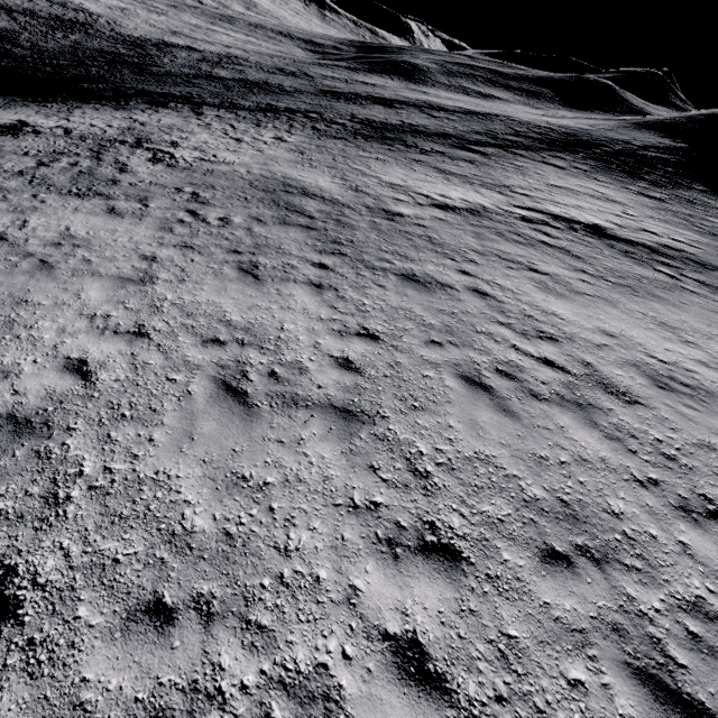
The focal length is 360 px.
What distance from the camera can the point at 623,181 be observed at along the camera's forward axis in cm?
2552

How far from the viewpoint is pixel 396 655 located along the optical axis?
10.4 ft

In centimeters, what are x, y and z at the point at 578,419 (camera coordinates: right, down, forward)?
(366, 100, 598)

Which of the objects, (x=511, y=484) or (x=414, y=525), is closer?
(x=414, y=525)

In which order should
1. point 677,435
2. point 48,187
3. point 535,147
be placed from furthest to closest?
point 535,147 > point 48,187 > point 677,435

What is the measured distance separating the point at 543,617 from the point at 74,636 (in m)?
4.24

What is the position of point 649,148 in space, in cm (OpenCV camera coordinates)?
(2641, -1915, 3269)

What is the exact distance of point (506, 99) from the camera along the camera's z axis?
78.8 meters

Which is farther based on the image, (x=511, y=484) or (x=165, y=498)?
(x=511, y=484)

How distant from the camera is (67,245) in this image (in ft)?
28.7

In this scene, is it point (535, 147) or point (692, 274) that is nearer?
point (692, 274)

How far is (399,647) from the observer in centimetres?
321

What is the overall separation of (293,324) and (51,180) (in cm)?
1286

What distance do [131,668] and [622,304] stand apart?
12.5 metres

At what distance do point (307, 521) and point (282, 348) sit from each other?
3245mm

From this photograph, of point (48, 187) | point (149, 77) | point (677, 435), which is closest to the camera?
point (677, 435)

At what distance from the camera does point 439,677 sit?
10.1ft

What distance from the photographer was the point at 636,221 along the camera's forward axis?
1881cm

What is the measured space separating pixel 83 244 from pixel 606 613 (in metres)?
12.0

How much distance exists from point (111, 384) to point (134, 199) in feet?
32.3

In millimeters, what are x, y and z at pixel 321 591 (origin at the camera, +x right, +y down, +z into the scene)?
(-364, 2253, 3475)

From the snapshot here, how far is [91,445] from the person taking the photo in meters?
4.40

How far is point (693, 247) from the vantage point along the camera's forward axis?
1675 centimetres
